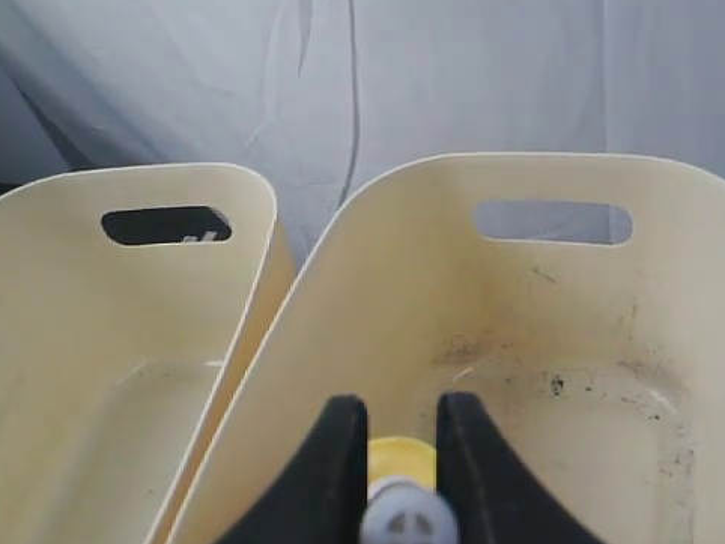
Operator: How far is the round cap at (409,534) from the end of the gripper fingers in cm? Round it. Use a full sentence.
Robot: The gap from the gripper tips to the round cap at (409,534) is around 3 cm.
